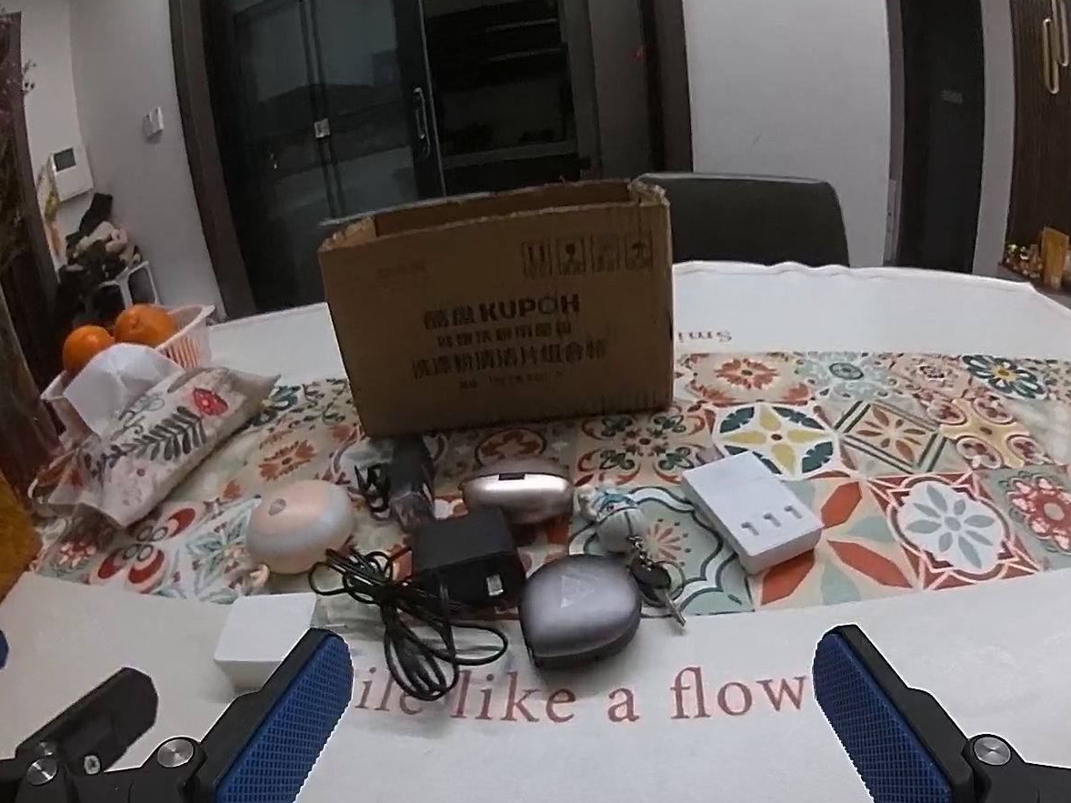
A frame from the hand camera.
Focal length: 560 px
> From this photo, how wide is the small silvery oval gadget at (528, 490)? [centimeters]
3.8 cm.
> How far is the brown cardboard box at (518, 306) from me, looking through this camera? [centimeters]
34.6 cm.
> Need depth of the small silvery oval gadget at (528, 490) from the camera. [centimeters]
30.0 cm.
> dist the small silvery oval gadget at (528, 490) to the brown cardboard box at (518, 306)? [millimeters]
125 mm.
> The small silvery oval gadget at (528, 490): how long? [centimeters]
6.0 cm.
